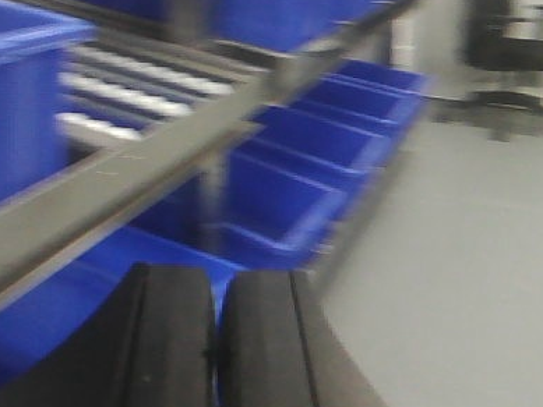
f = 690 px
farthest of pixel 517,296 and pixel 504,218 - pixel 504,218
farther target (pixel 278,36, pixel 395,265) - pixel 395,265
range pixel 504,218 to pixel 468,289 - 53 cm
